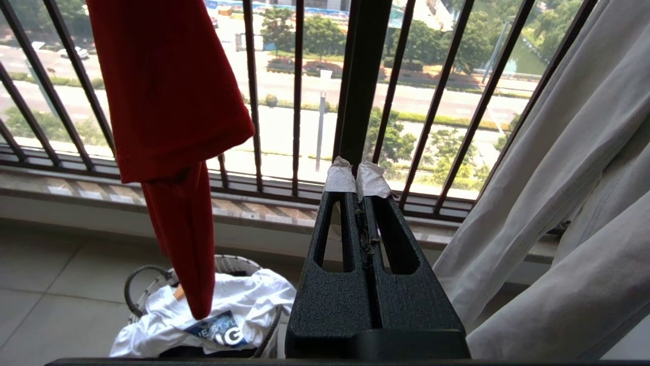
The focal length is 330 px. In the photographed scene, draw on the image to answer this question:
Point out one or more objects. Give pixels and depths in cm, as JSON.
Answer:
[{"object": "white garment", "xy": [238, 299], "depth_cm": 76.7}]

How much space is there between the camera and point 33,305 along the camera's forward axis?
38.81 inches

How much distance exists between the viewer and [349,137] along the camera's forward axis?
885 millimetres

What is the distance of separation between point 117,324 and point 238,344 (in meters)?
0.478

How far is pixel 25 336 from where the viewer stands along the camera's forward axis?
935 mm

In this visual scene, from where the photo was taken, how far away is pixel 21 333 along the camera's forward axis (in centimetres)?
94.0

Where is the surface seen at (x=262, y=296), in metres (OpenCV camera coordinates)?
(-0.130, 0.263, 0.763)

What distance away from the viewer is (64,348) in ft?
2.987

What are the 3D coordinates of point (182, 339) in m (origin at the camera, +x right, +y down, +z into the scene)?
(-0.287, 0.333, 0.699)

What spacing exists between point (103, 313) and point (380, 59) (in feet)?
3.382

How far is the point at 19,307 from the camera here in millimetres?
986

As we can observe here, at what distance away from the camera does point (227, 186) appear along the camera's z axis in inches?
41.32

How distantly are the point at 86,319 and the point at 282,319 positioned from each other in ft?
2.061

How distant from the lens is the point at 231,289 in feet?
2.629
